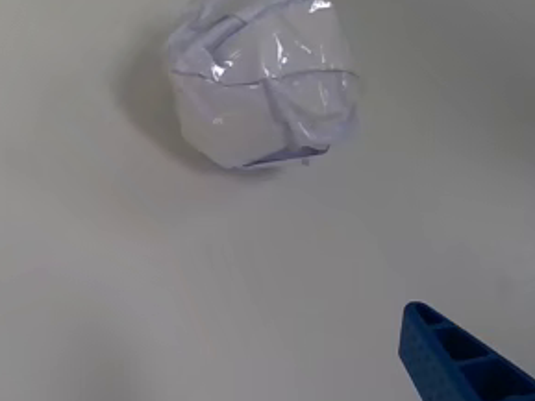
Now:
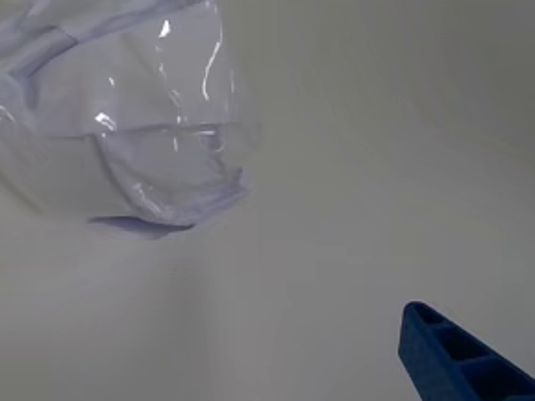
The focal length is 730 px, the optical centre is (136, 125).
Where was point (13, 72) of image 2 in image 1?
[205, 46]
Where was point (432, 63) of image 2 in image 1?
[457, 62]
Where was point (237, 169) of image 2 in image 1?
[356, 104]
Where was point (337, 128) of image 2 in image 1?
[399, 108]
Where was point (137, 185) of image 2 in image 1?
[295, 115]
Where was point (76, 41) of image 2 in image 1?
[246, 23]
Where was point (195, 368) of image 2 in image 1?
[332, 275]
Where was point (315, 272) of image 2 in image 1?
[404, 207]
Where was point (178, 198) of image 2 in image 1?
[321, 124]
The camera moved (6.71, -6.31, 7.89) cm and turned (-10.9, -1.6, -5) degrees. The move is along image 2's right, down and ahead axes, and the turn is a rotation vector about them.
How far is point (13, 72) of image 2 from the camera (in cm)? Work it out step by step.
Match in image 1: (205, 46)
Lens distortion: small
With the camera's turn undone = (205, 46) rotated by (10.9, 1.6, 5) degrees = (242, -92)
Shift in x = 242 - 13 = 229 px
Pixels from centre = 242 - 136 = 106 px
Depth = (focal length × move right - pixels from centre × move ahead) / shift = (730 × 6.71 - 106 × 7.89) / 229 = (4898.3 - 836.34) / 229 = 4061.96 / 229 = 17.7 cm
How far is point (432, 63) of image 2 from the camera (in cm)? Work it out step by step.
Match in image 1: (457, 62)
Lens distortion: small
With the camera's turn undone = (457, 62) rotated by (10.9, 1.6, 5) degrees = (503, -53)
Shift in y = -53 - 63 = -116 px
Pixels from centre = -53 - 125 = -178 px
Depth = (focal length × move down - pixels from centre × move ahead) / shift = (730 × (-6.31) - (-178) × 7.89) / (-116) = (-4606.3 - (-1404.42)) / (-116) = -3201.88 / (-116) = 27.6 cm
